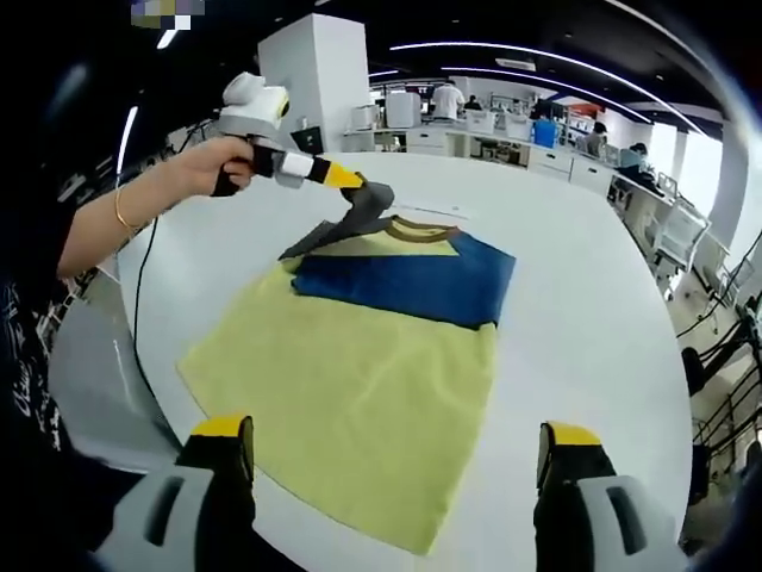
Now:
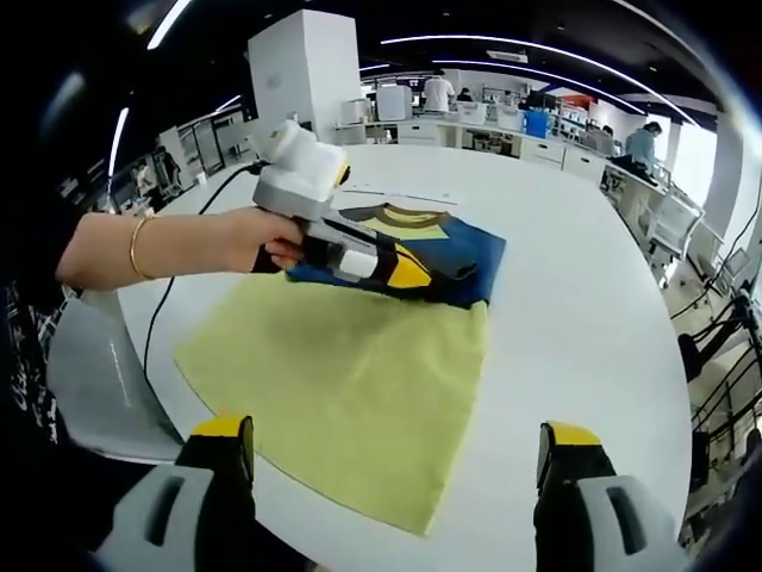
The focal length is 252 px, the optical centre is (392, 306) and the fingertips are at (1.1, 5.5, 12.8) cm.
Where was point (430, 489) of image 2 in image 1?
[433, 511]
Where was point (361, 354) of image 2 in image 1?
[367, 371]
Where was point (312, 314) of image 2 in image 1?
[319, 328]
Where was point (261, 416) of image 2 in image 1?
[261, 422]
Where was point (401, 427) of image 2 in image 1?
[406, 447]
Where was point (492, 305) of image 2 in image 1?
[500, 327]
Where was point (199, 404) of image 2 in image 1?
[199, 413]
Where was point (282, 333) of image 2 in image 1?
[288, 347]
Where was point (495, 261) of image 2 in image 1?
[505, 281]
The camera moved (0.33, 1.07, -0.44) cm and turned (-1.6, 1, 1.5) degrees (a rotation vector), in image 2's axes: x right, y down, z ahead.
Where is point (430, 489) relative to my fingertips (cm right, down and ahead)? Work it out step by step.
In image 1: (433, 511)
Lens distortion: too large to triangulate
Depth by eye ≈ 15.0 cm
Right of the camera ≈ 2.9 cm
Down from the camera ≈ 13.7 cm
From the fingertips = (right, down, depth) - fingertips = (2.9, 13.7, 15.0) - (1.1, 5.5, 12.8) = (1.8, 8.2, 2.2) cm
Is that point where the fingertips would close? no
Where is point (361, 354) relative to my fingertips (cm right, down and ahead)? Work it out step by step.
In image 1: (367, 371)
Lens distortion: too large to triangulate
Depth by eye ≈ 24.1 cm
Right of the camera = (x - centre x) * depth / focal length = (361 - 392) * 24.1 / 252 = -3.0 cm
Down from the camera = (y - centre y) * depth / focal length = (354 - 306) * 24.1 / 252 = 4.6 cm
From the fingertips = (right, down, depth) - fingertips = (-3.0, 4.6, 24.1) - (1.1, 5.5, 12.8) = (-4.1, -0.9, 11.3) cm
Is that point where the fingertips would close? no
